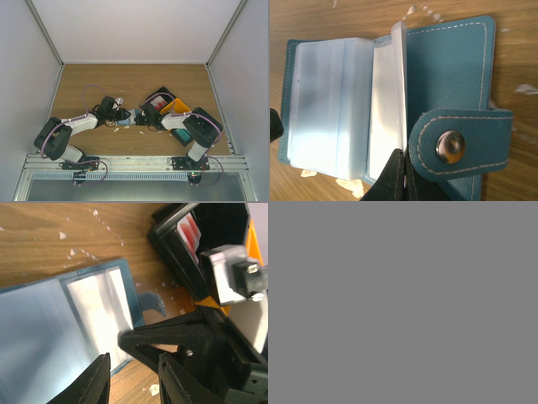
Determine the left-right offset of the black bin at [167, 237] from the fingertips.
3.6 centimetres to the right
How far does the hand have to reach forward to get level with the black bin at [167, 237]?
11.8 centimetres
